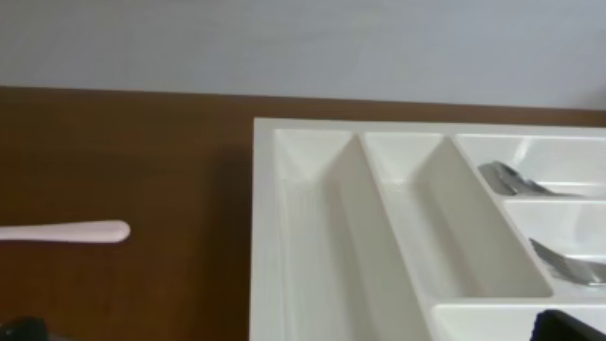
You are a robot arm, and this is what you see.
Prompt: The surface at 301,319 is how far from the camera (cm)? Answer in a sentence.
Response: The distance from the camera to the surface at 301,319 is 33.5 centimetres.

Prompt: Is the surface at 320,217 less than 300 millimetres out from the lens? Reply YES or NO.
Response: NO

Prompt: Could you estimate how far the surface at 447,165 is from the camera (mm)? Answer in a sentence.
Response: Seen from the camera, the surface at 447,165 lies at a depth of 440 millimetres.

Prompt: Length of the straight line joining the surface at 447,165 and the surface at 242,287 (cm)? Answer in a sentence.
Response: A string stretched from the surface at 447,165 to the surface at 242,287 would measure 21.1 centimetres.

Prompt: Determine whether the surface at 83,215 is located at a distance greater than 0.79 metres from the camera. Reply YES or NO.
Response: NO

